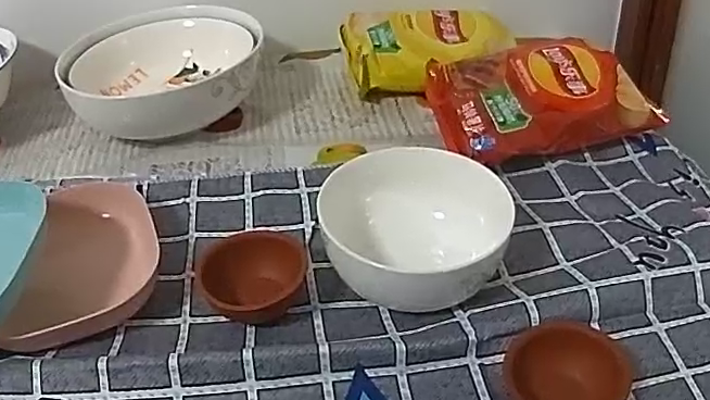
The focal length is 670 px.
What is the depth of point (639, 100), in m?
0.542
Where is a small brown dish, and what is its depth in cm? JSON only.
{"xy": [570, 376], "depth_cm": 36.4}
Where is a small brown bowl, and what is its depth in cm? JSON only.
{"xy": [250, 278], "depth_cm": 43.3}
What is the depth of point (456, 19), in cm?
65.1
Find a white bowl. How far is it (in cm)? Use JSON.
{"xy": [413, 224], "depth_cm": 45.7}
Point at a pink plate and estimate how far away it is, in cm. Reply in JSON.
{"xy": [93, 273], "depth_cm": 44.2}
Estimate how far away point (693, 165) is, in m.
0.547
